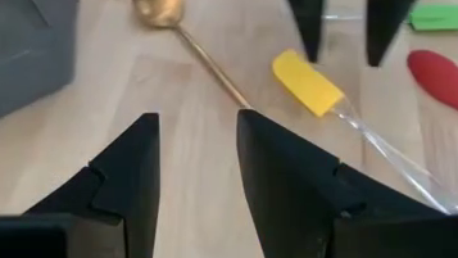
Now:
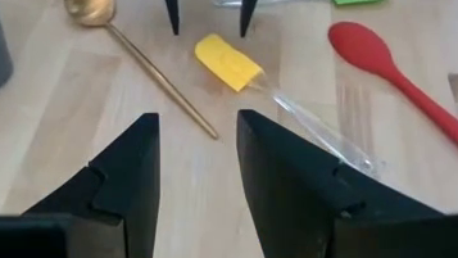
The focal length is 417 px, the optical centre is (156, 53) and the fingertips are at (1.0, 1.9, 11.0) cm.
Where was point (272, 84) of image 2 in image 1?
[354, 111]
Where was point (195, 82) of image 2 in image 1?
[273, 102]
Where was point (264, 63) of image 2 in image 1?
[345, 88]
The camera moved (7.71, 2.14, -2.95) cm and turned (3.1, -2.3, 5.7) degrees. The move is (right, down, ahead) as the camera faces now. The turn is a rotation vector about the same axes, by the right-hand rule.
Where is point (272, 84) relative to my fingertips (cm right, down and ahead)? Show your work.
Same point in image 1: (354, 111)
Lens distortion: small
Corrected for the turn = (354, 111) rotated by (-3.1, 2.3, -5.7) degrees = (383, 114)
Parallax in x = 383 − 272 = 111 px
Pixels from centre = 383 − 156 = 227 px
Depth = (focal length × move right − pixels from centre × move ahead) / parallax = (417 × 7.71 − 227 × (-2.95)) / 111 = (3215.07 − (-669.65)) / 111 = 3884.72 / 111 = 35.0 cm
Right of the camera = (x − centre x) × depth / focal length = (272 − 156) × 35.0 / 417 = 9.7 cm
Down from the camera = (y − centre y) × depth / focal length = (84 − 53) × 35.0 / 417 = 2.6 cm
Offset = (right, down, depth) − fingertips = (9.7, 2.6, 35.0) − (1.0, 1.9, 11.0) = (8.7, 0.7, 24.0) cm
Between the fingers? no
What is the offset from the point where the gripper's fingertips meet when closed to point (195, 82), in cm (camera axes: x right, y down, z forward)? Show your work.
Same point in image 1: (273, 102)
Lens distortion: small
Corrected for the turn = (273, 102) rotated by (-3.1, 2.3, -5.7) degrees = (298, 113)
Parallax in x = 298 − 195 = 103 px
Pixels from centre = 298 − 156 = 142 px
Depth = (focal length × move right − pixels from centre × move ahead) / parallax = (417 × 7.71 − 142 × (-2.95)) / 103 = (3215.07 − (-418.9)) / 103 = 3633.97 / 103 = 35.3 cm
Right of the camera = (x − centre x) × depth / focal length = (195 − 156) × 35.3 / 417 = 3.3 cm
Down from the camera = (y − centre y) × depth / focal length = (82 − 53) × 35.3 / 417 = 2.5 cm
Offset = (right, down, depth) − fingertips = (3.3, 2.5, 35.3) − (1.0, 1.9, 11.0) = (2.3, 0.6, 24.3) cm
Between the fingers? no
